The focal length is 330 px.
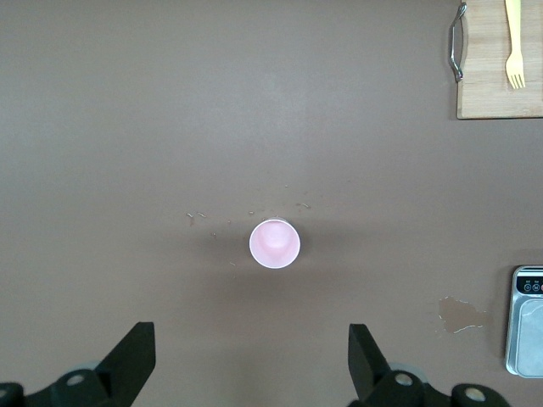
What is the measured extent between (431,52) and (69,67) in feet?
1.97

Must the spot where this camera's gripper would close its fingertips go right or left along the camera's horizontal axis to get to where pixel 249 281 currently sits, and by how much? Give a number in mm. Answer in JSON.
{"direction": "left", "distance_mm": 35}

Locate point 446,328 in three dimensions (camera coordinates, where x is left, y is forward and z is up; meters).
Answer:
(-0.316, 0.598, -0.223)

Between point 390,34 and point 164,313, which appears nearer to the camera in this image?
point 390,34

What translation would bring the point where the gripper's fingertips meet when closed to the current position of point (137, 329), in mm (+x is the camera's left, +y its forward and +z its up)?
(48, -26, 10)

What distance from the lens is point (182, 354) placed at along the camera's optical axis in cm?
61.1

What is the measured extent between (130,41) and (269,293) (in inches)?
19.28

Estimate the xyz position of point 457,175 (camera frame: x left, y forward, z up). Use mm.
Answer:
(-314, 559, 55)

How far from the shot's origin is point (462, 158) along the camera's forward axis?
555mm

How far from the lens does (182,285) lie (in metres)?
0.59

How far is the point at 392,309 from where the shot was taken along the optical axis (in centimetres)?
59.4

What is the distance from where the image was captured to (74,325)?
23.88 inches

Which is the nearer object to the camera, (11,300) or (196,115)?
(196,115)

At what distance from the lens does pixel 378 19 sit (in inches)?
20.72

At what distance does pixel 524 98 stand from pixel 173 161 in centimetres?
59.1

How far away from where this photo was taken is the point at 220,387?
620 mm

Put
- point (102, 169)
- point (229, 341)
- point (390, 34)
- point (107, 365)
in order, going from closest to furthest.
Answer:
point (107, 365)
point (390, 34)
point (102, 169)
point (229, 341)

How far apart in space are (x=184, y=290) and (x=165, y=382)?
0.623 ft

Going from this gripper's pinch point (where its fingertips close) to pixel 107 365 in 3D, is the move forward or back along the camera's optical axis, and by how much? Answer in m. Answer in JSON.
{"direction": "back", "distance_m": 0.049}

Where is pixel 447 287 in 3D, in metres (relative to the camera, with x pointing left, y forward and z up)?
(-0.312, 0.587, -0.144)

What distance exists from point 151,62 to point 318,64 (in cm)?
27.6

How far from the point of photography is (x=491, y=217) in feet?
1.86

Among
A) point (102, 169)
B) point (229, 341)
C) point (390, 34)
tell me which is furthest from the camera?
point (229, 341)

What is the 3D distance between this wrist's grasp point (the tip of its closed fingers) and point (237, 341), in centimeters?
48.3

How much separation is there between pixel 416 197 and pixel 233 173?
317 mm

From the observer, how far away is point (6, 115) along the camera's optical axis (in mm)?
556
